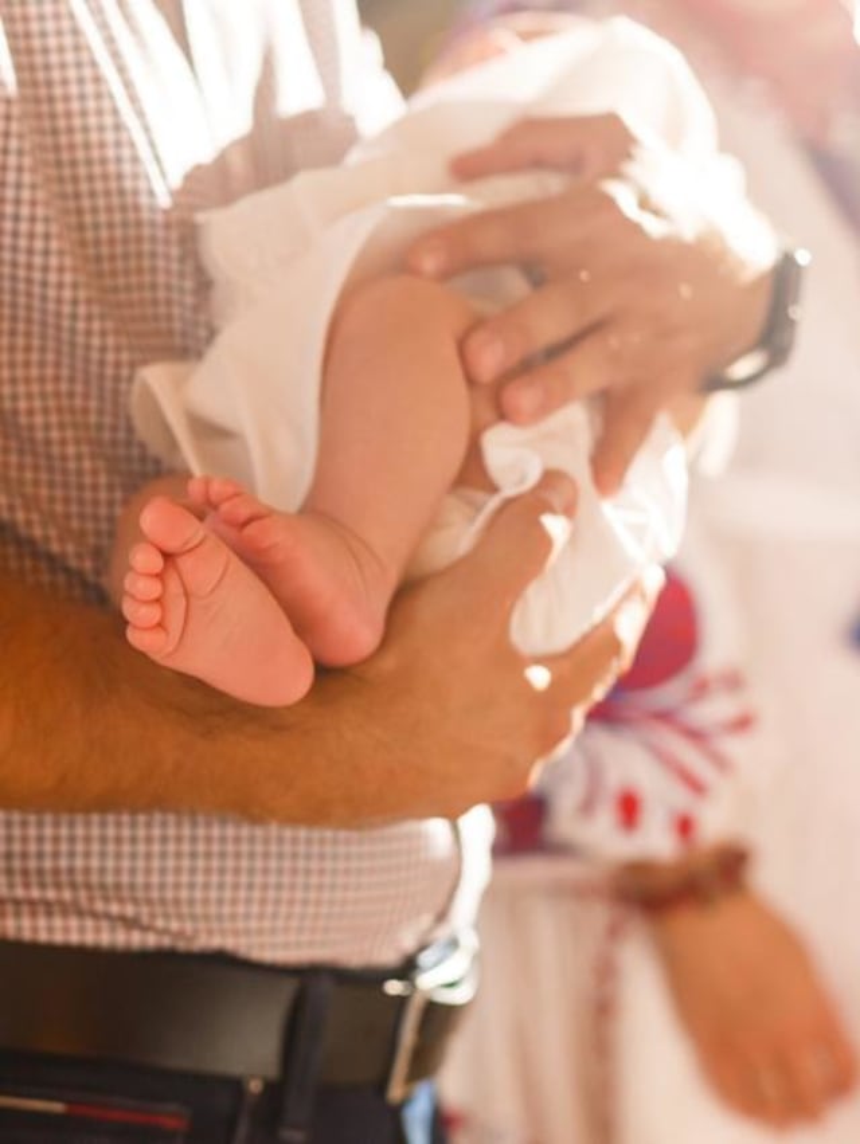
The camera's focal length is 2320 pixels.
- Distance of the wristwatch seen at (773,326) from the lens? Reply in plain English.
- Estimated at 88 cm.
- Distance of the baby from the lens? Reply in plain English.
- Estimated at 73 cm.
- Distance of the belt buckle from the lens? Reply in plain English.
- Estimated at 81 cm.
- Edge to edge, how wide is the baby? Reply in plain English.
- Close to 17 cm.
- how long is the belt buckle
Reply in plain English.
- 7 cm or so.
